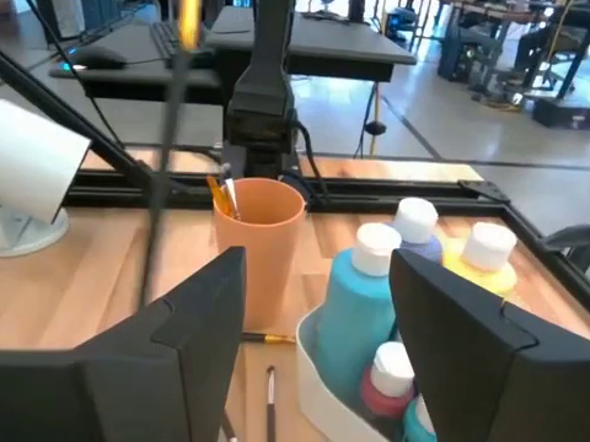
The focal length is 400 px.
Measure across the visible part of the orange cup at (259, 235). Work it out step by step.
Real size ≈ 14.4 cm
Endpoints: (259, 178), (259, 329)
Size in pixels = 329 − 178 = 151 px
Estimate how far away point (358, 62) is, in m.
0.858
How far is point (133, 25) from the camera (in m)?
1.266
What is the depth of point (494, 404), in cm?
6.2
